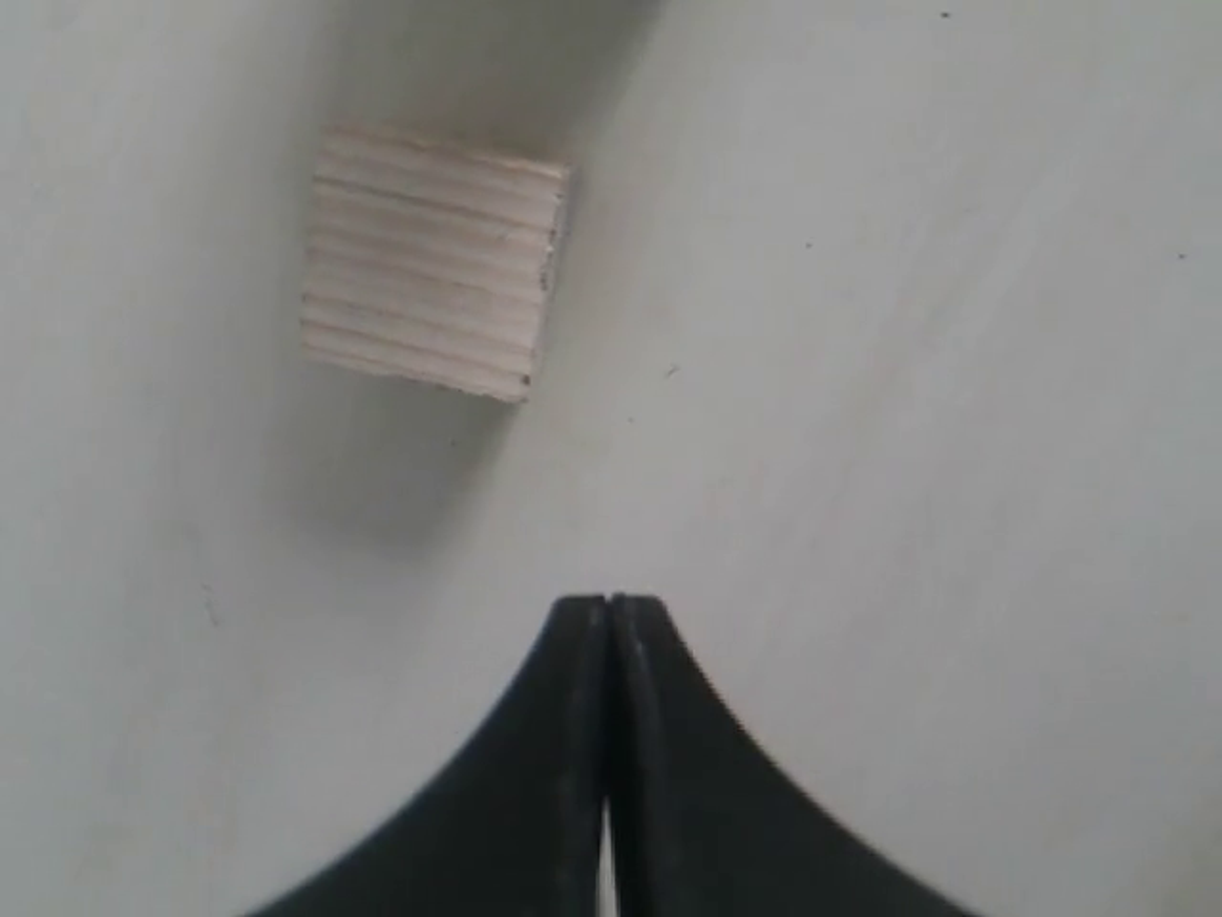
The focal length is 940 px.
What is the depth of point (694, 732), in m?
0.08
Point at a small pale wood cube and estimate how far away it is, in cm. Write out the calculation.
Position in the image: (434, 237)
Endpoints: (310, 240), (551, 286)
Size in the image = √((551 - 310)² + (286 - 240)²) = 245 px
Actual size ≈ 5.0 cm
Distance = focal length · actual size / size in the image = 940 · 5.0 / 245 = 19.2 cm
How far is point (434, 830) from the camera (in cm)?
6.8
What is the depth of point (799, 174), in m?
0.23
